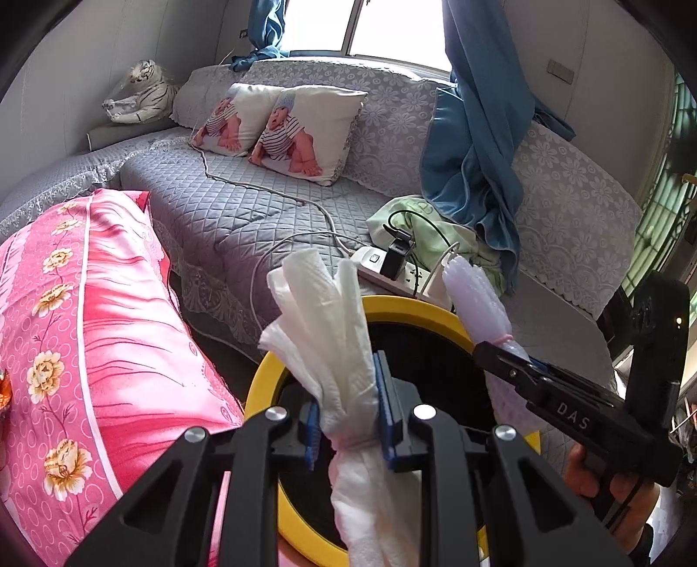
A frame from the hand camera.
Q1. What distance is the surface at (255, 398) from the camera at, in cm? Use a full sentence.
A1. From the viewpoint of this photo, the surface at (255, 398) is 17.3 cm away.

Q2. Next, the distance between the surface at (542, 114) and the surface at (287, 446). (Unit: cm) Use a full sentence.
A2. The 3D distance between the surface at (542, 114) and the surface at (287, 446) comes to 111.6 cm.

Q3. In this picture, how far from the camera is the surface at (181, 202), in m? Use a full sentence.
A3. Along the camera's viewing axis, the surface at (181, 202) is 0.549 m out.

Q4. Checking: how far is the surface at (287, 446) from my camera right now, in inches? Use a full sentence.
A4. Relative to the camera, the surface at (287, 446) sits at a depth of 2.8 in.

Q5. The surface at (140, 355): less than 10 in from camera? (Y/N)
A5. Y.

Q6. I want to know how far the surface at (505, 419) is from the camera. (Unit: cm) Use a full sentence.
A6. The depth of the surface at (505, 419) is 15.9 cm.

